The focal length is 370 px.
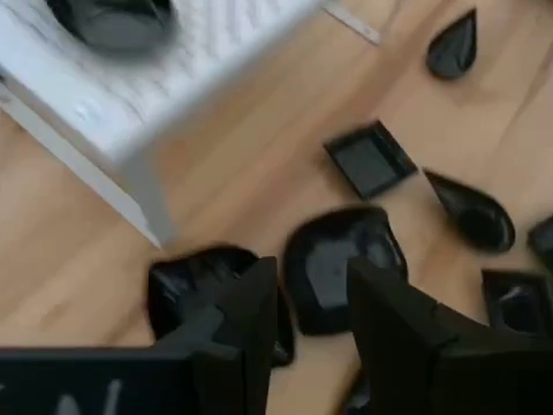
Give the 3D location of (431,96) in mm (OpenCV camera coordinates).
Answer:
(158, -113, 378)

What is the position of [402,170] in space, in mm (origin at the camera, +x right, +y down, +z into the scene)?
(108, -32, 319)

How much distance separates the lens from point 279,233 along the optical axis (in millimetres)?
296

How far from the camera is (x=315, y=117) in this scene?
349mm

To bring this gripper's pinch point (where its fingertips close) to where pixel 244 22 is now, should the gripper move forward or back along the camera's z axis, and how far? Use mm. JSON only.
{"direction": "forward", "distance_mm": 84}

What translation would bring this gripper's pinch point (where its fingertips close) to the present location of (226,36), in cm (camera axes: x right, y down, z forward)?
(-3.6, -10.6, 7.9)

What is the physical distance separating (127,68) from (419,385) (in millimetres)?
171

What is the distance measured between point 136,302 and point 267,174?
0.143 m

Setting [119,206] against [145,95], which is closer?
[145,95]

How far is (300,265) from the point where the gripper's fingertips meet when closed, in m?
0.153

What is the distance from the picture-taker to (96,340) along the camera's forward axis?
24.8 cm

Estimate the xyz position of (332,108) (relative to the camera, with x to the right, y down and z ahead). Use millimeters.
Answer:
(53, -94, 356)

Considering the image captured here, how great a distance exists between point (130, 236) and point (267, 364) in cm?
22.1

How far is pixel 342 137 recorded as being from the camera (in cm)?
32.6

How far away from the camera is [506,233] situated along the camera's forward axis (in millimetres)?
308

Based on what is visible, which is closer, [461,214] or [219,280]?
[219,280]

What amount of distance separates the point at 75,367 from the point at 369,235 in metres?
0.256

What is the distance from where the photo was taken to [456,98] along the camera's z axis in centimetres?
38.0

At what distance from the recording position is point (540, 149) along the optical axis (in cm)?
36.4

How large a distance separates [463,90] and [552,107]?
10.0 cm

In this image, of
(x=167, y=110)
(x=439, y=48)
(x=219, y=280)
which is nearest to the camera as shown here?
(x=167, y=110)

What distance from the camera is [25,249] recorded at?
0.268m

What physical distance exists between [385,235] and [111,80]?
0.206 m

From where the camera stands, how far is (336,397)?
0.820ft

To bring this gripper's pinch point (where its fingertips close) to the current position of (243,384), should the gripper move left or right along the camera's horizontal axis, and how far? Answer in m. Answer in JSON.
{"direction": "left", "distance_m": 0.017}

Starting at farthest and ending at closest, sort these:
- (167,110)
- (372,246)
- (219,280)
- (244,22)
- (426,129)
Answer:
1. (426,129)
2. (372,246)
3. (219,280)
4. (244,22)
5. (167,110)

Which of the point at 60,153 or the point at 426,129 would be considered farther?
the point at 426,129
